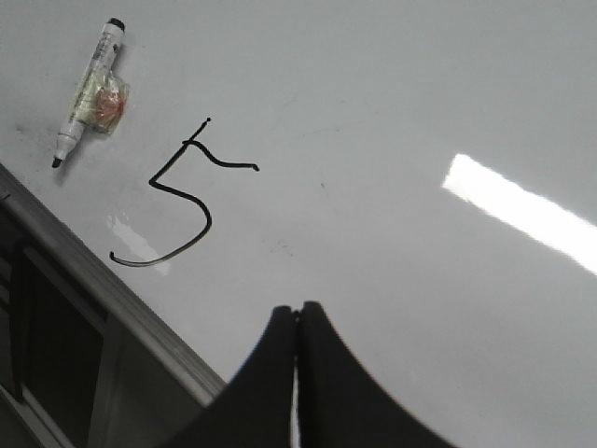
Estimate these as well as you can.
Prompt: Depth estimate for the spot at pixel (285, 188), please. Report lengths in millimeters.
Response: 327 millimetres.

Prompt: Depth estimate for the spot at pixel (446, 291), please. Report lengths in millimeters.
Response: 286 millimetres.

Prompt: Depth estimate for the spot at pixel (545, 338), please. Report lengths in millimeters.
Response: 267 millimetres.

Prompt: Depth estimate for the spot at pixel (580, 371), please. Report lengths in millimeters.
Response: 259 millimetres.

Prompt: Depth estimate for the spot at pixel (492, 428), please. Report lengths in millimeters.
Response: 260 millimetres.

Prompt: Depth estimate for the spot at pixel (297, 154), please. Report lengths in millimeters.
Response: 334 millimetres.

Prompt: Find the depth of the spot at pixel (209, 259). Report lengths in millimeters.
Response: 322 millimetres.

